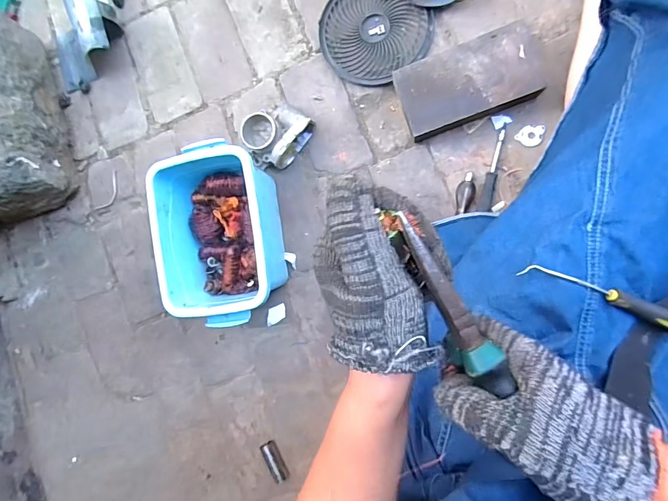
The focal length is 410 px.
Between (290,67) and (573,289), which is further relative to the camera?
(290,67)

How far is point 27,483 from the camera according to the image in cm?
92.6

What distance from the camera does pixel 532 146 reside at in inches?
27.92

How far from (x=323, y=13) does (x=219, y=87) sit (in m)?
0.246

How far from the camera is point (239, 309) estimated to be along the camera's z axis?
69.7 cm

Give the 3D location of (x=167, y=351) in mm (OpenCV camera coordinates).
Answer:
(-347, 210, 856)

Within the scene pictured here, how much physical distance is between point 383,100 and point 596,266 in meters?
0.514

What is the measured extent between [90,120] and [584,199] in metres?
0.919

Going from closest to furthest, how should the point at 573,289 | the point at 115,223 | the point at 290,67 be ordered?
the point at 573,289 → the point at 290,67 → the point at 115,223

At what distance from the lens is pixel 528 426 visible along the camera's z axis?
21.1cm

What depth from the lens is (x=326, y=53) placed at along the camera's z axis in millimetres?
762

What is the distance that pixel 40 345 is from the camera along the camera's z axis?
36.17 inches

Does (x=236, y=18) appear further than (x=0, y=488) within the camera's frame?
No

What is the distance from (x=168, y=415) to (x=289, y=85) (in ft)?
2.343

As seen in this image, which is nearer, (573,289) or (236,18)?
(573,289)

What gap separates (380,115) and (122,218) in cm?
57.2

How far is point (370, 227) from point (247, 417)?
0.732 meters

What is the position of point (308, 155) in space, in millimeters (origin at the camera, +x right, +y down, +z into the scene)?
(-48, -180, 780)

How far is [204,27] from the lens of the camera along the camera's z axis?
825 mm

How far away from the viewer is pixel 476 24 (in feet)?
2.373

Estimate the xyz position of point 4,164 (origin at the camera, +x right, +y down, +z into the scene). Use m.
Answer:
(-0.568, -0.148, 0.711)

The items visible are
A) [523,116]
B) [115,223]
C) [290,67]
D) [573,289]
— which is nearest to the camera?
[573,289]

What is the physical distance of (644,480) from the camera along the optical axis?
19.9 cm
